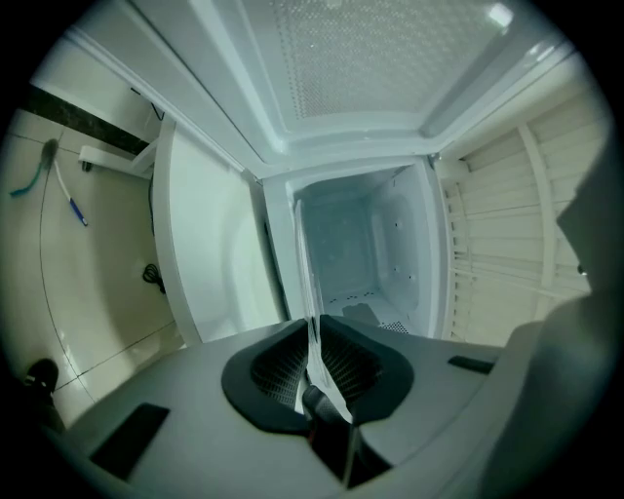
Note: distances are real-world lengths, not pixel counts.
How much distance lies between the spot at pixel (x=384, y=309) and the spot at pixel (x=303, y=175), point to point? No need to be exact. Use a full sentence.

From the spot at pixel (x=384, y=309) to the spot at pixel (x=303, y=175) it is 13 inches.

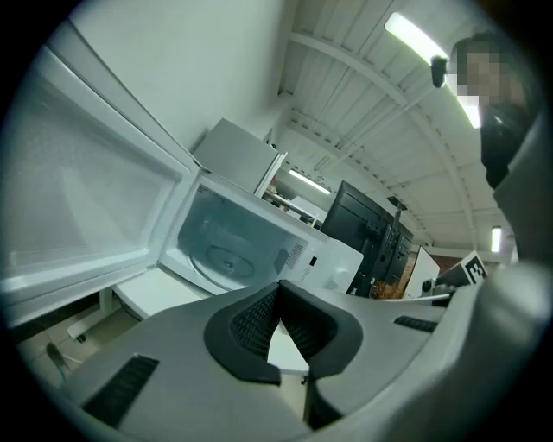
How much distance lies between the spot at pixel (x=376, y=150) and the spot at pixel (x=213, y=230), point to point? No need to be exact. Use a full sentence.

From the spot at pixel (x=376, y=150) to the spot at pixel (x=213, y=230) it is 108 inches.

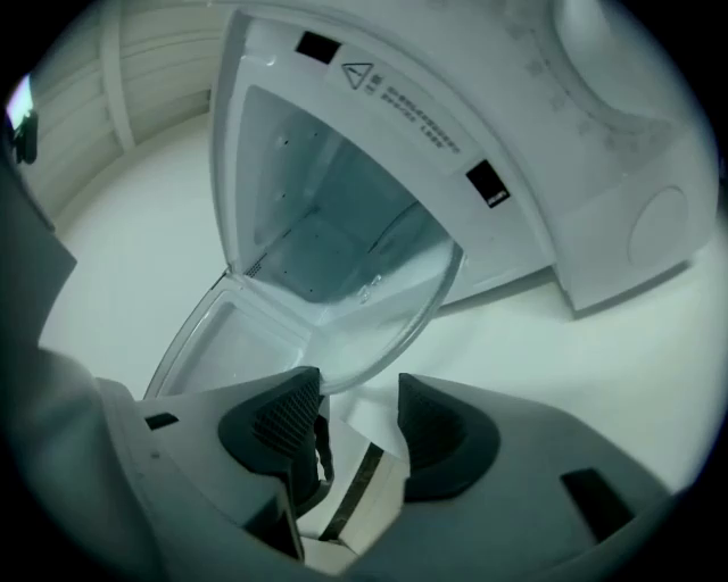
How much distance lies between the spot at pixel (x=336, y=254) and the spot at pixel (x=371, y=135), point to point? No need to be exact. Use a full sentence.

From the spot at pixel (x=336, y=254) to the spot at pixel (x=371, y=135) it is 14 inches.

